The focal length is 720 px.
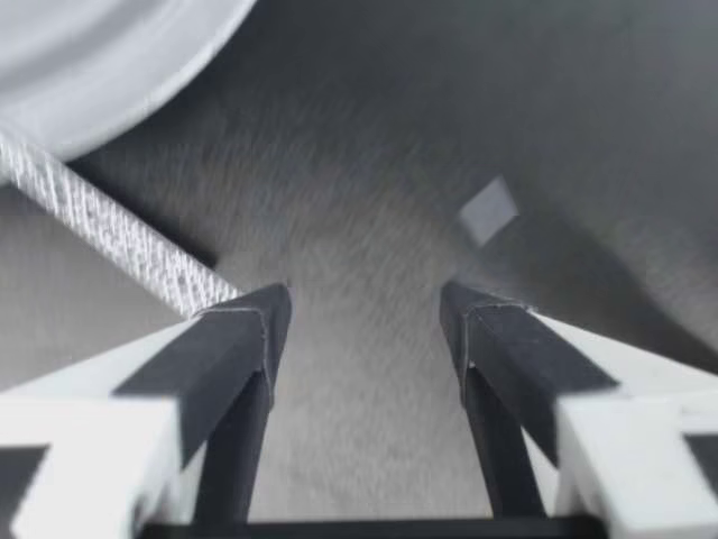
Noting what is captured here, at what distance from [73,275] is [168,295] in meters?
0.029

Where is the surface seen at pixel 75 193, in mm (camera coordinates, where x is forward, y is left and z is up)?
(212, 91, 21)

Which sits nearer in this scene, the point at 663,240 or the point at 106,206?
the point at 106,206

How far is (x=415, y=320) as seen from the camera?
0.269m

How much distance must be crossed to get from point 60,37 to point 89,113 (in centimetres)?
2.3

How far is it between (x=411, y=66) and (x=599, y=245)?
112 mm

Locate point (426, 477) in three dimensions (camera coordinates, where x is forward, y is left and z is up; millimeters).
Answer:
(292, -19, -87)

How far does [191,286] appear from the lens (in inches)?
9.19

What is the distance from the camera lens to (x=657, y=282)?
0.312m

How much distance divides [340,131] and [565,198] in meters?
0.097

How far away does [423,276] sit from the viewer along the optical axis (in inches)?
10.45

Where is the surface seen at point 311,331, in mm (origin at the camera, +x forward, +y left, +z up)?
(256, 25, -24)

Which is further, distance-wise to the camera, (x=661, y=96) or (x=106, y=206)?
(x=661, y=96)

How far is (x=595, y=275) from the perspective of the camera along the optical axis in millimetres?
298

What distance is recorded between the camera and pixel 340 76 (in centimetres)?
23.4

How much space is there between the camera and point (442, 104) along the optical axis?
25.0 cm

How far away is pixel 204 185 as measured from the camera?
228mm

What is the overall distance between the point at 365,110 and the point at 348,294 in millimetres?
65

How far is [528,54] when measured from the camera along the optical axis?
0.258 metres

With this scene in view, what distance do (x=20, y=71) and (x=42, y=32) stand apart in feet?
0.040
